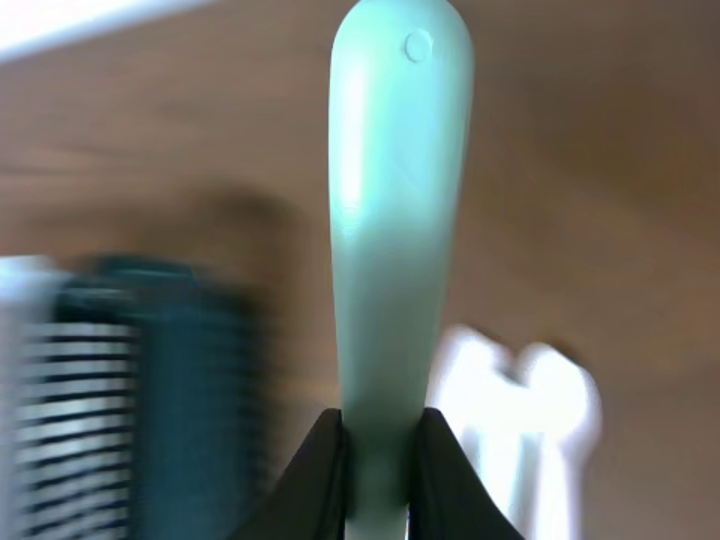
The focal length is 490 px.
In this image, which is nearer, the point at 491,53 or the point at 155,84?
the point at 491,53

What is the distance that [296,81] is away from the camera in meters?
0.383

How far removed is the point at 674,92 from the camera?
30.2 centimetres

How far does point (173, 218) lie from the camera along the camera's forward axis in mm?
393

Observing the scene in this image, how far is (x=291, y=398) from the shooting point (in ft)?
1.111

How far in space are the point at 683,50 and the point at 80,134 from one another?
47.6cm

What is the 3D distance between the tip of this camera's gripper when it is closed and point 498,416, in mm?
227

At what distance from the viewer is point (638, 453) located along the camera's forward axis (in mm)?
274

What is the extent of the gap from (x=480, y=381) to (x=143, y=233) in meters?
0.286

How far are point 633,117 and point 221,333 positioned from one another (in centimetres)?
31.8

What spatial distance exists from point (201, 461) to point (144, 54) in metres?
0.344

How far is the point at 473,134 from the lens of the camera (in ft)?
1.101

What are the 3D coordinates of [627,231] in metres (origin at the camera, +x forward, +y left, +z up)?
(0.296, -0.167, 0.024)

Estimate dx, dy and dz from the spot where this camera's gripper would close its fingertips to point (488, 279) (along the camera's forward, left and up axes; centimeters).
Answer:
(22.1, -8.1, 2.8)

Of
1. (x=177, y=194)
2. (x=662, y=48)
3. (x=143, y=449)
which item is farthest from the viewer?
(x=177, y=194)

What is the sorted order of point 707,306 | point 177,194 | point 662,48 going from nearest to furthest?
point 707,306
point 662,48
point 177,194

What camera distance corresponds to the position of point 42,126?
1.475 feet

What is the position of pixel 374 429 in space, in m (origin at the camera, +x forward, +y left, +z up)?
(0.081, -0.002, -0.027)

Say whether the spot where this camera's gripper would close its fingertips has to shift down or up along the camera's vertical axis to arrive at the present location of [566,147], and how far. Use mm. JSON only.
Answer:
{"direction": "up", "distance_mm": 115}

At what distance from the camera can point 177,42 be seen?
42.3 centimetres

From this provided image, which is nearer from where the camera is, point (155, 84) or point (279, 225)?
point (279, 225)

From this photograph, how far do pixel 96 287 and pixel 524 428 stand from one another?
275 millimetres

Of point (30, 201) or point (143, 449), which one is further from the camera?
point (30, 201)

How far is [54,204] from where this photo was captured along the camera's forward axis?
43.0 centimetres

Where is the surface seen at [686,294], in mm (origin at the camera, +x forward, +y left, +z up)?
(281, -195, -15)

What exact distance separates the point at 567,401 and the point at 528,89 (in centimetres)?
20.8

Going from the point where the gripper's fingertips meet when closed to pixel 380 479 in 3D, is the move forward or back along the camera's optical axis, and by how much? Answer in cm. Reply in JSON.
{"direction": "back", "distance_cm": 2.6}
